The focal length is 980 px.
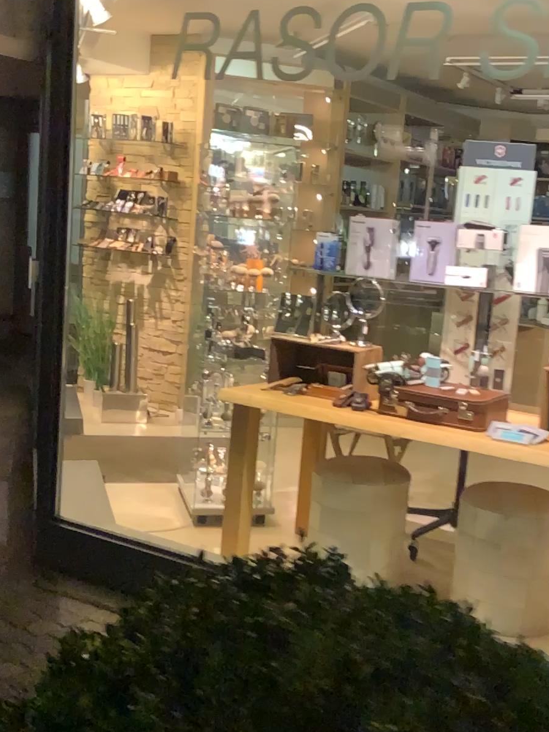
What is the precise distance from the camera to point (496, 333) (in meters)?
3.84

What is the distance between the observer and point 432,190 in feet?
14.0

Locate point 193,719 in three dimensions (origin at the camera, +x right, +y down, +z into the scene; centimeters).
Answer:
(-8, 37, 103)

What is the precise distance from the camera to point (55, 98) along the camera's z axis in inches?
146

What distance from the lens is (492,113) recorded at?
2.92 m

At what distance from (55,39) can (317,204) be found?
52.5 inches

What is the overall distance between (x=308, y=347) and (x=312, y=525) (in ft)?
2.44

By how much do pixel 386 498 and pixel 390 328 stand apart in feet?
2.68

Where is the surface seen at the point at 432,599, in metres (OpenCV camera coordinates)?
(0.22, 0.33, 1.38)

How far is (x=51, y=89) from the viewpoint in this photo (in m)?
3.71

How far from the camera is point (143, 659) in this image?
1.13m

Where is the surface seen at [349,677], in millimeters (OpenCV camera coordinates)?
(82, 338, 1060)

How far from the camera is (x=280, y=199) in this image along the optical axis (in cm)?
446

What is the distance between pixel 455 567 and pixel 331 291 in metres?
1.24

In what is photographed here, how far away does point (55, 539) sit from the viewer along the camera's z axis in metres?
3.93

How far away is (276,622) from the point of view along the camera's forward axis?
45.3 inches
